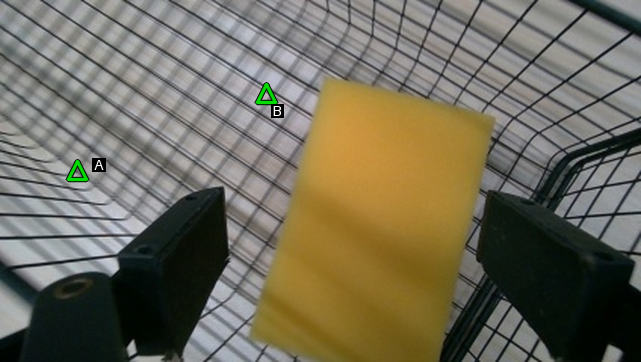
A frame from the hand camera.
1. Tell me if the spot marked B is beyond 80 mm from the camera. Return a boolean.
True
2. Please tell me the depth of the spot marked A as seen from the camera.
171 mm.
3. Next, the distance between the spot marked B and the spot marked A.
107 mm.
